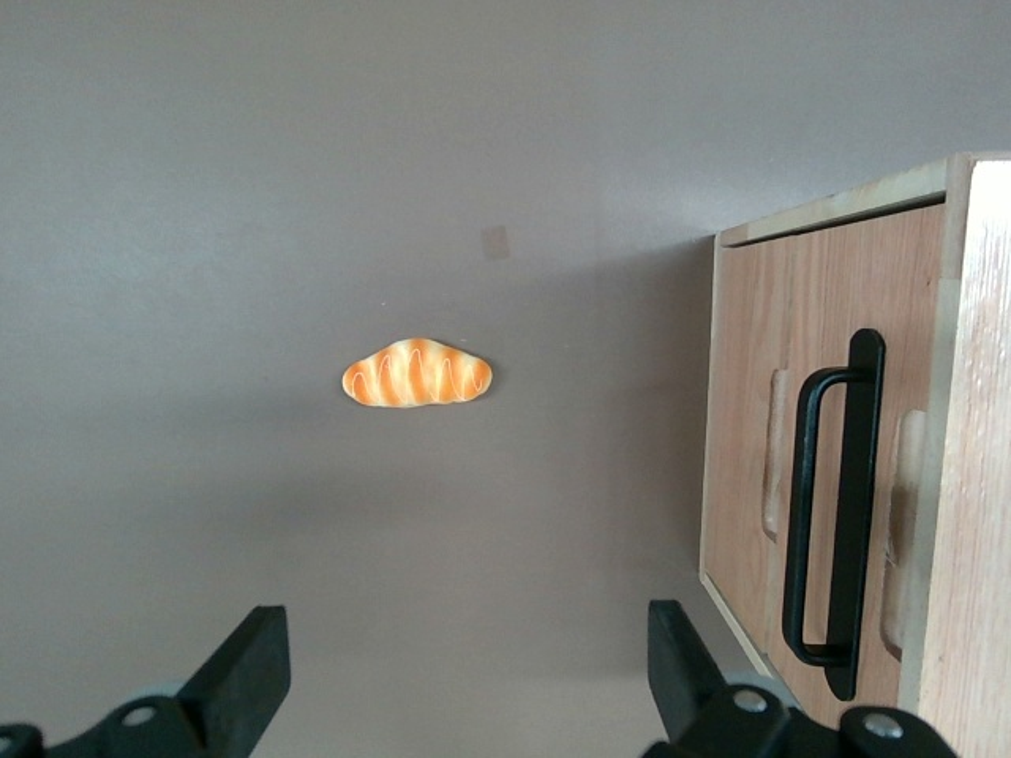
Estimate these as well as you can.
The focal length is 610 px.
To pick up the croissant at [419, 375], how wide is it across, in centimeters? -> 6.2 cm.
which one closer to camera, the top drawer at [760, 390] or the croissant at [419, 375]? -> The top drawer.
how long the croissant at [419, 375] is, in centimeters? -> 13.8 cm.
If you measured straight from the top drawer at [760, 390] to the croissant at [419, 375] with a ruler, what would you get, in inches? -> 11.3 in.
